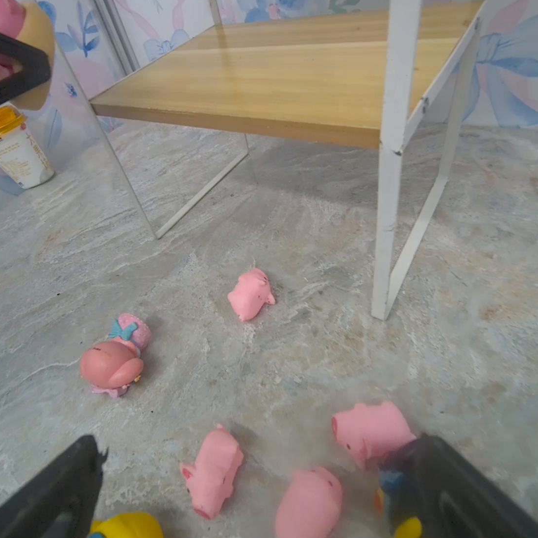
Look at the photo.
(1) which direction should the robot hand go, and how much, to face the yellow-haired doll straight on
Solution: 8 centimetres left, then 12 centimetres down
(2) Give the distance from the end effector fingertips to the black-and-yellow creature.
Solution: 12 centimetres
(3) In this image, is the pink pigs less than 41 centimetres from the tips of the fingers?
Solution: Yes
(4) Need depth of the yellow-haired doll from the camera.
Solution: 19 centimetres
